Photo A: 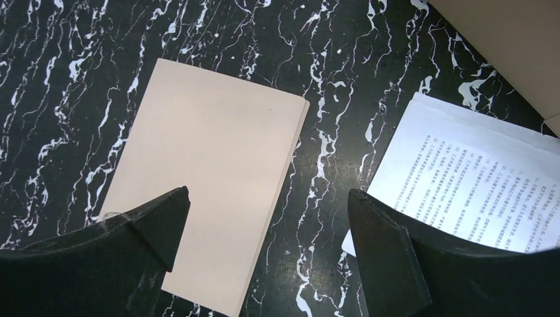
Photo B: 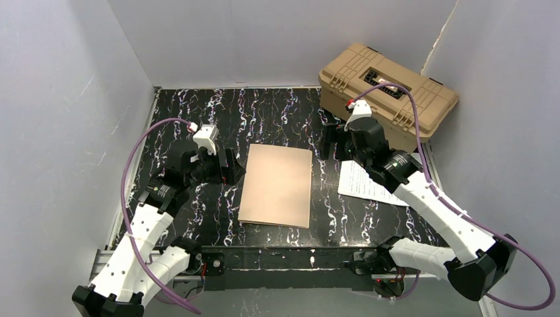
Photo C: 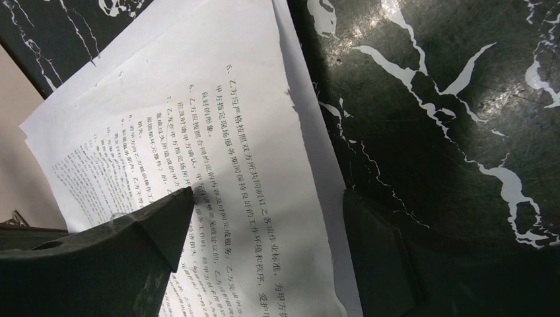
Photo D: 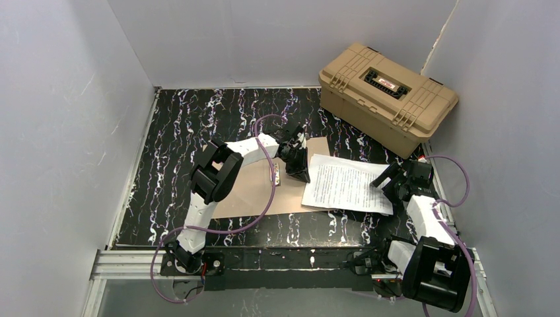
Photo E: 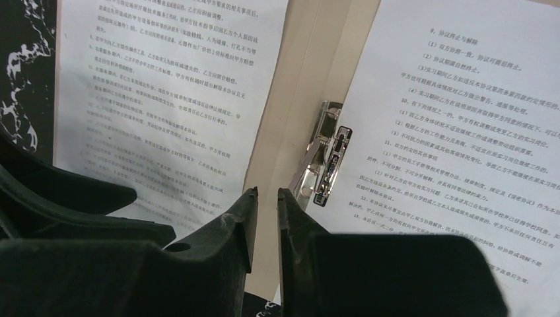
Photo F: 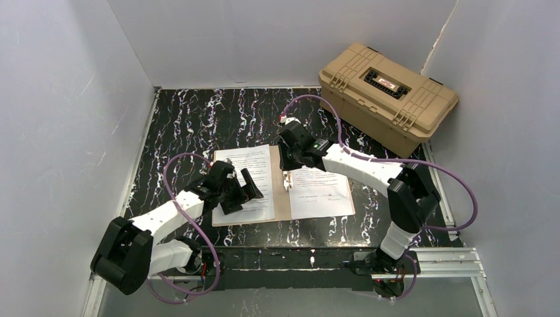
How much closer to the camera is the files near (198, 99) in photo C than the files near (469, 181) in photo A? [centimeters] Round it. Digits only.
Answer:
19
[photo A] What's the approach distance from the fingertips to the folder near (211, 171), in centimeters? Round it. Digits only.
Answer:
17
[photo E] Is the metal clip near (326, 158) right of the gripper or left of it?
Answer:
right
